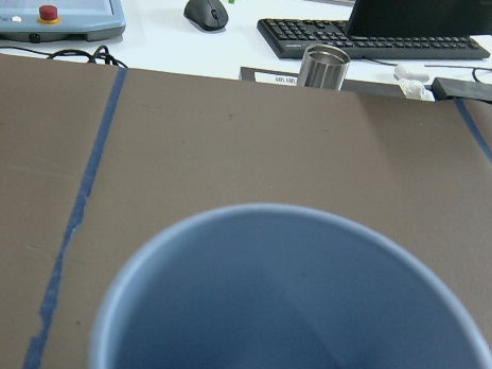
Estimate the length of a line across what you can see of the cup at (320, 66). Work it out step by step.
Physical span ~ 5.6 cm
Endpoints: (301, 62), (345, 72)
Span in the image = sqrt((345 - 301)**2 + (72 - 62)**2) = 45 px
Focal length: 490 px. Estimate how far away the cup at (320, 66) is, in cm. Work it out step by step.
Distance from the camera = focal length * physical span / span in the image = 490 * 5.6 / 45 = 61.0 cm
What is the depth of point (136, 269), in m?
0.156
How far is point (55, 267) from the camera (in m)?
0.338
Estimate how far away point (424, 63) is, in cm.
91.5
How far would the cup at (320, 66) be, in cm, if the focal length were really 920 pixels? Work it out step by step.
Distance from the camera = focal length * physical span / span in the image = 920 * 5.6 / 45 = 114.5 cm
